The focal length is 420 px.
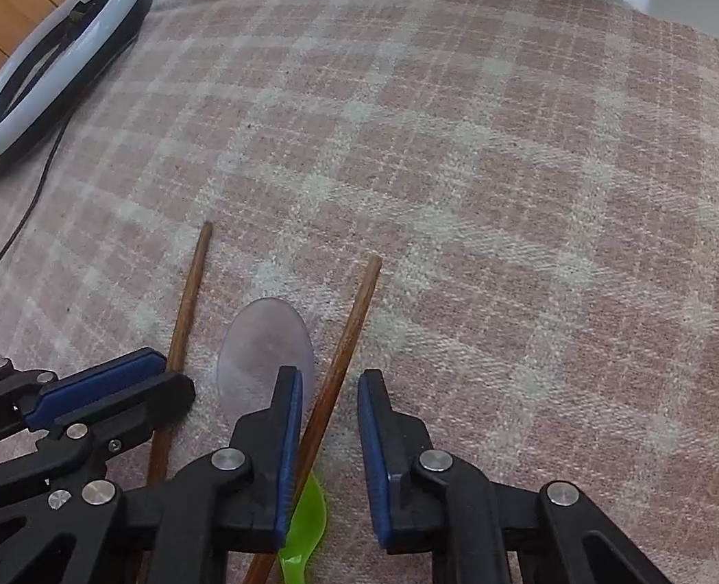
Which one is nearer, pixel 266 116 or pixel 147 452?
pixel 147 452

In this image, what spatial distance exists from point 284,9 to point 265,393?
0.209 metres

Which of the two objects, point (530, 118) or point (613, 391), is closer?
point (613, 391)

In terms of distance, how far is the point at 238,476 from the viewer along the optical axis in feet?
0.238

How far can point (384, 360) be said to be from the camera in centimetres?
13.1

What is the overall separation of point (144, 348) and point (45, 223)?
147 mm

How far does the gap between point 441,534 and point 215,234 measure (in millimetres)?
141

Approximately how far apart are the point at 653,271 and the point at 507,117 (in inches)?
3.05

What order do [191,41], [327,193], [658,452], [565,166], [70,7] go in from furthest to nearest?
[70,7], [191,41], [327,193], [565,166], [658,452]

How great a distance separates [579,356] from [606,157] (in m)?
0.072

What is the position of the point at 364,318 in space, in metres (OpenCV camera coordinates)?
(0.002, 0.009, 0.137)

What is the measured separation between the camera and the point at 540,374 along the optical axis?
11.6cm

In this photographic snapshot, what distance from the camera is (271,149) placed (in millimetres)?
170

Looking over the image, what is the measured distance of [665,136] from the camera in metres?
0.123

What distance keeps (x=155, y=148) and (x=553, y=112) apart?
19.2cm

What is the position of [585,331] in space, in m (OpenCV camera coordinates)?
(0.070, 0.013, 0.116)

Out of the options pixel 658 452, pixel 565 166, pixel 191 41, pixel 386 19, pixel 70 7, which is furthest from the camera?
pixel 70 7

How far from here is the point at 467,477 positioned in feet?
0.241

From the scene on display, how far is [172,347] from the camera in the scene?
15.2cm

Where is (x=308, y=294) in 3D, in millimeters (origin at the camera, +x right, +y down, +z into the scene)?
(-17, 1, 145)

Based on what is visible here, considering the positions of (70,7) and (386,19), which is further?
(70,7)

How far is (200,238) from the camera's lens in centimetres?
16.6

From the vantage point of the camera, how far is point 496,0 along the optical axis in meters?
0.163
